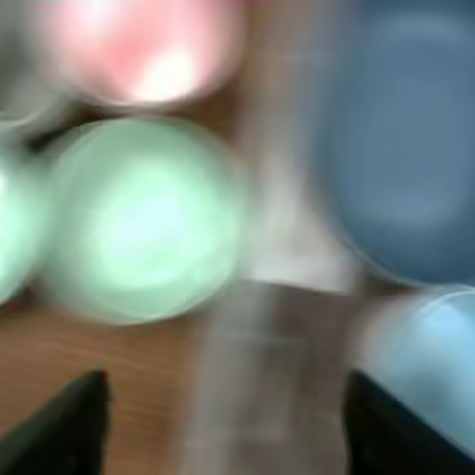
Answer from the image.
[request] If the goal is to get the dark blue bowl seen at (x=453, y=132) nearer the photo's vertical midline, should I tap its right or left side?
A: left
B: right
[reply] B
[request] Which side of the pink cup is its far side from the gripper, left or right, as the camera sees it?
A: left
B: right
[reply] A
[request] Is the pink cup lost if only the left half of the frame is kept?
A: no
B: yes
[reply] A
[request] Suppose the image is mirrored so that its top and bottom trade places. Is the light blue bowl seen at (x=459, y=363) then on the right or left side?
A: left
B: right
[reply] B
